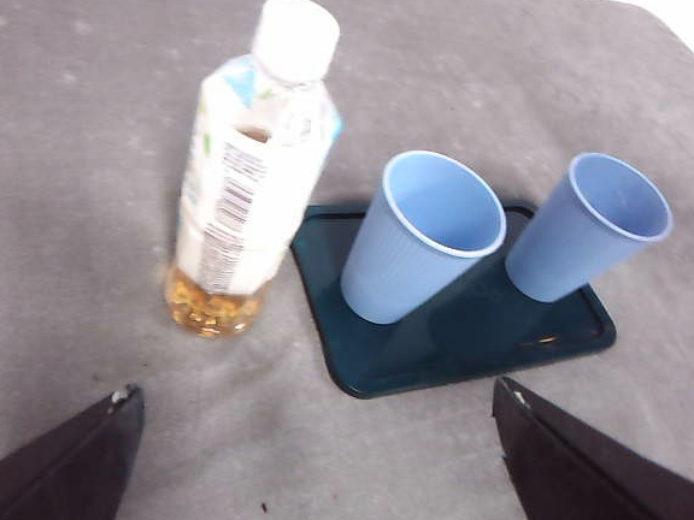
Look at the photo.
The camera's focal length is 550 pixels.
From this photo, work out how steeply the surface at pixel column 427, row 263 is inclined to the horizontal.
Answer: Approx. 85 deg
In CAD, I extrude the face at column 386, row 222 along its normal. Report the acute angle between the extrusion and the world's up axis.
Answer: Approx. 85 deg
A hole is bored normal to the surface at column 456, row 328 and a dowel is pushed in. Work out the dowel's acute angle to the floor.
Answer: Approx. 89 deg
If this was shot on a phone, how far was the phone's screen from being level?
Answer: Approx. 41 deg
